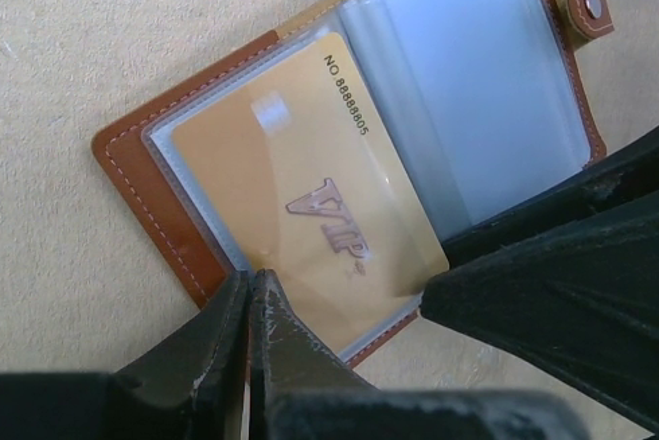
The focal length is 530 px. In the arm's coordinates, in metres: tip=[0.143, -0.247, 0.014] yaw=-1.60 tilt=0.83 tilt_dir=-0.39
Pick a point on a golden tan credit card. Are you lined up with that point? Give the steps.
Golden tan credit card: pixel (300, 203)
Going straight down, the gripper lands at: (241, 275)
Gap right in the image: about 0.014 m
Gap up in the image: about 0.022 m
Image right, in the arm's axes = (cos(yaw), sin(yaw)) = (cos(-1.60), sin(-1.60)) = (-0.029, -1.000)
Image up, in the arm's axes = (-sin(yaw), cos(yaw)) = (1.000, -0.029)
Move = gap right * image right + gap up * image up = 0.014 * (-0.029, -1.000) + 0.022 * (1.000, -0.029) = (0.022, -0.015) m
Goal = tip + move = (0.143, -0.247) + (0.022, -0.015) = (0.165, -0.262) m
Length of the move = sqrt(0.022^2 + (-0.015)^2) = 0.027 m
Lined up (within 0.02 m)? 0.027 >= 0.02, so no
